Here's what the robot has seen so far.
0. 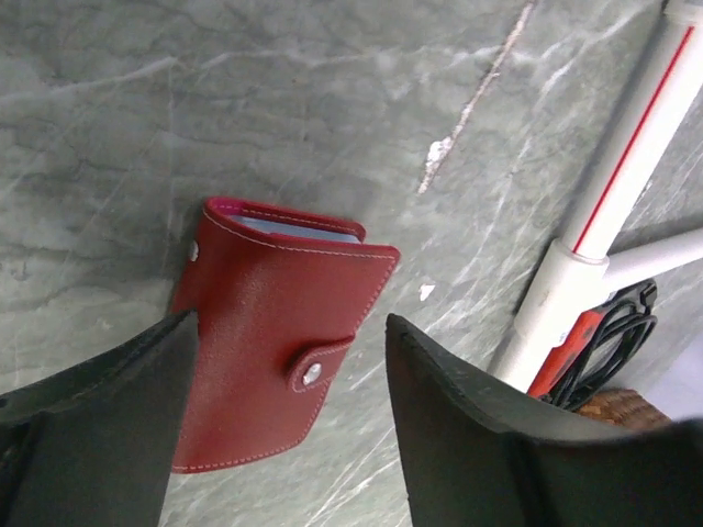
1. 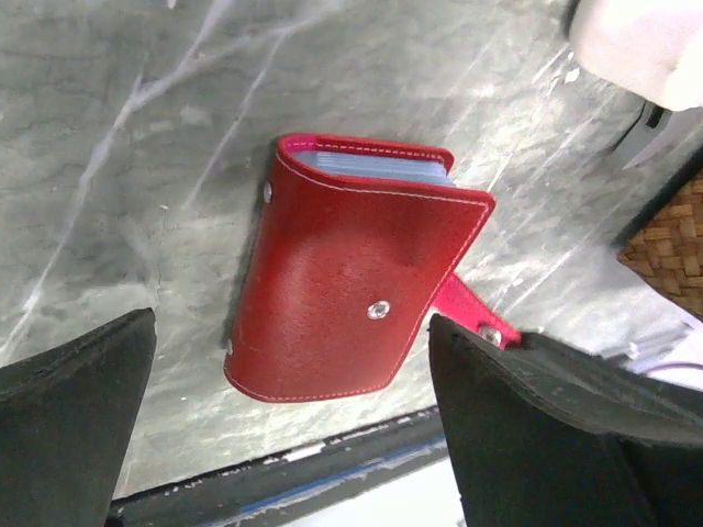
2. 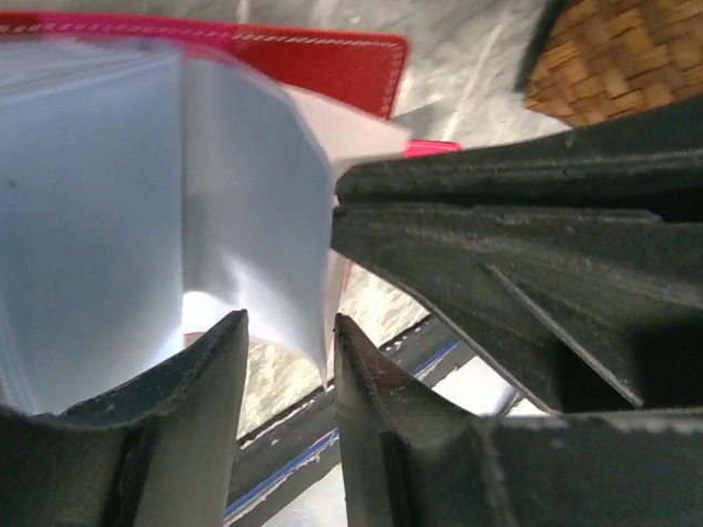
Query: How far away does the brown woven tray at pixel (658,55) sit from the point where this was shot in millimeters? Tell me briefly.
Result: Somewhere near 209mm.
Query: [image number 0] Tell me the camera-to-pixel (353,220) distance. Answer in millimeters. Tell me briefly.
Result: Maybe 194mm.
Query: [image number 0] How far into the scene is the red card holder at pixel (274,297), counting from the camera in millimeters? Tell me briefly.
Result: 151mm or so.
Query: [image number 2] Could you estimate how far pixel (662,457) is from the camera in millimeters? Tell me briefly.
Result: It's about 34mm away.
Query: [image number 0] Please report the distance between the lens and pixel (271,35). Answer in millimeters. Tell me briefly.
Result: It's about 133mm away.
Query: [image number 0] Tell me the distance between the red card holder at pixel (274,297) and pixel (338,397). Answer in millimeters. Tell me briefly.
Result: About 131mm apart.
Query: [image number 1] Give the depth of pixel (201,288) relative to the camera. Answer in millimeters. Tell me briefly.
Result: About 172mm.
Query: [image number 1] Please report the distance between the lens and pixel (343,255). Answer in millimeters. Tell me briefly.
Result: It's roughly 152mm from the lens.
